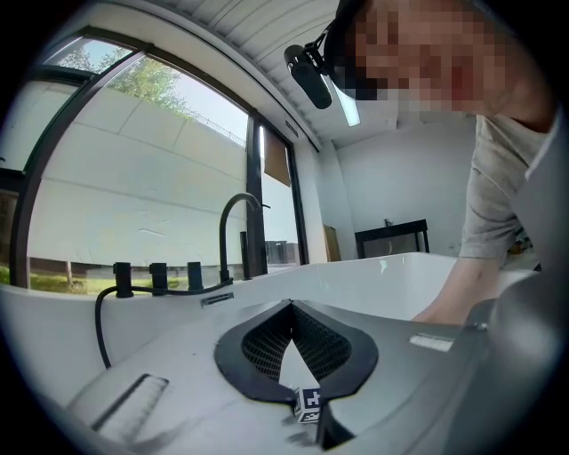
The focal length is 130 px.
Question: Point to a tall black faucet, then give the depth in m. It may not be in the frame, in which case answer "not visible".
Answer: (222, 238), 0.43 meters

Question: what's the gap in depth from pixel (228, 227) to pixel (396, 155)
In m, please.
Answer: 0.80 meters

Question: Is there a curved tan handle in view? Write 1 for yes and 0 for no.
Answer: 0

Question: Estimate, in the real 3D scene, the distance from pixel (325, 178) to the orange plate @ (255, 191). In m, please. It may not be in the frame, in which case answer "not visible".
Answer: not visible

